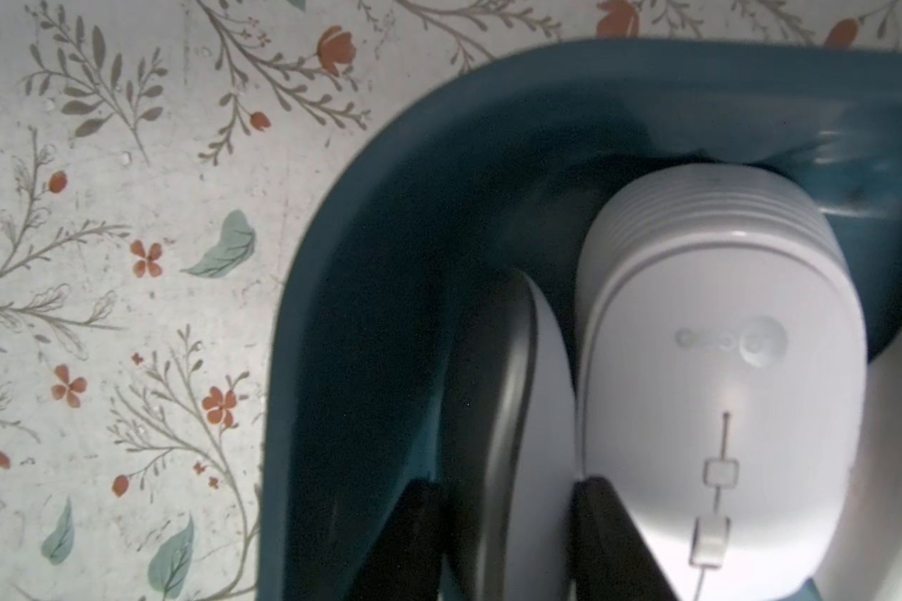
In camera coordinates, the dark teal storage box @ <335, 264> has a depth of 7.0 cm.
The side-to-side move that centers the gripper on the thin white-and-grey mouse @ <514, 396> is 0.2 cm to the right.
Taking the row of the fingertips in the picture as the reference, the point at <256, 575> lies below it.
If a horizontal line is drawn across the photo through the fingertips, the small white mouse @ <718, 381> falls above it.
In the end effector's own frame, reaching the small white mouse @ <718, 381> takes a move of 4.2 cm to the right, 2.2 cm up and 0.8 cm forward.
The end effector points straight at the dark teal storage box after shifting 2.4 cm to the left and 5.2 cm up.
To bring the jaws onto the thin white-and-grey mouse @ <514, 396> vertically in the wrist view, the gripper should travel 2.9 cm up.
